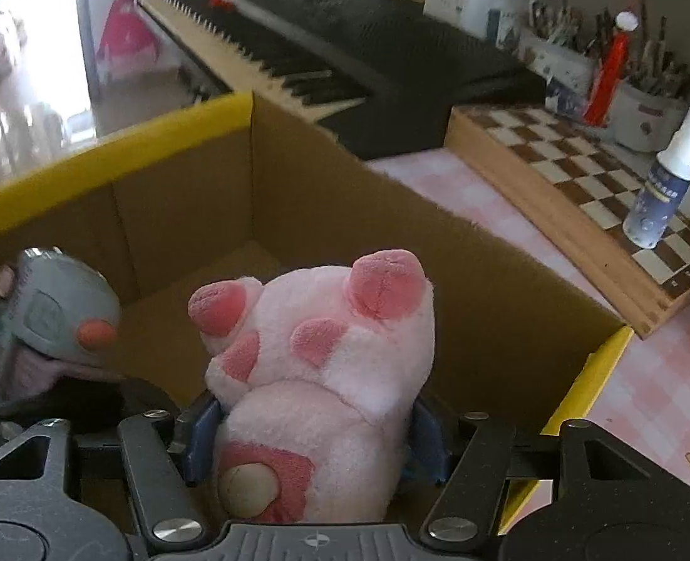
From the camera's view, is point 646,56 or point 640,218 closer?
point 640,218

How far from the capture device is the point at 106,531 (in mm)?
51

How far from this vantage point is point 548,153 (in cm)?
39.8

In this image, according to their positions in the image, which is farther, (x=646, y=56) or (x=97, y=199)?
(x=646, y=56)

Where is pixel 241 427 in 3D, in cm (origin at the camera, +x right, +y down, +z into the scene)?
(-2.5, 3.6, 10.8)

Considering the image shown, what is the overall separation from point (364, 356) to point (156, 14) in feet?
3.123

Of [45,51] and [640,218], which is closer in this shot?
[640,218]

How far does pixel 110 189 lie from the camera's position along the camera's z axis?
22.0 centimetres

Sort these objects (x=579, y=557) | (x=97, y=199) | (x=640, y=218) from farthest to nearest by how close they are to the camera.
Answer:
1. (x=640, y=218)
2. (x=97, y=199)
3. (x=579, y=557)

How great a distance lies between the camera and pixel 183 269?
301 millimetres

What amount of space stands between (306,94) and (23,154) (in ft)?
6.333

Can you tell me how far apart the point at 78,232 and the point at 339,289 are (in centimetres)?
16.9

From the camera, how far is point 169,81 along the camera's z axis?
7.376 ft

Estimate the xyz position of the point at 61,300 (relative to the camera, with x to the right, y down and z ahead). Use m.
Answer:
(-0.086, 0.006, 0.125)

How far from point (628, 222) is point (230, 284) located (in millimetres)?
317

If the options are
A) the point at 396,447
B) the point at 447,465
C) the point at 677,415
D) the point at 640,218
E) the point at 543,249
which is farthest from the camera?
the point at 543,249

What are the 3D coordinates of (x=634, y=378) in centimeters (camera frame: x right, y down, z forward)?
(20.8, 6.9, 28.3)

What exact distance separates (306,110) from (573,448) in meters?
0.452

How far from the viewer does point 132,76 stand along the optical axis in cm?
209.6

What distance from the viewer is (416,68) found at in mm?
511

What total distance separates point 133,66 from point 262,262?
2.286 metres

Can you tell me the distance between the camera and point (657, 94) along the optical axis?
1.606 feet

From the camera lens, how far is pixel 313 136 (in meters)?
0.235
